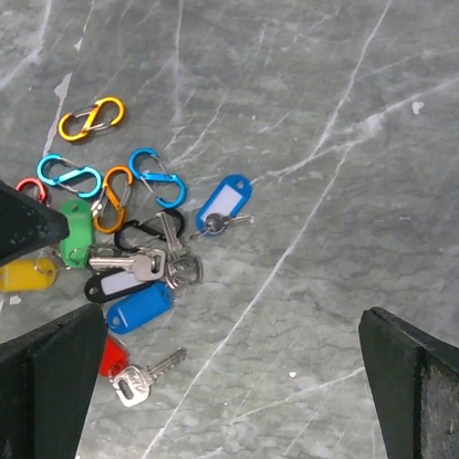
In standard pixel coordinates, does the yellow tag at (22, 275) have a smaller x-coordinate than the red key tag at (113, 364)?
yes
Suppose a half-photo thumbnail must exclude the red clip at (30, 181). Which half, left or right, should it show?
right
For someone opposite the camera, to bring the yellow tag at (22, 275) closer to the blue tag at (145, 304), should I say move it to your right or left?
left
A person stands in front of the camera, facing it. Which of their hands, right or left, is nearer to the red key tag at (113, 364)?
right
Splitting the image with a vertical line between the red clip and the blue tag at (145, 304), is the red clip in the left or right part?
left
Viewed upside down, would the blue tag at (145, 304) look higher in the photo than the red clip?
yes
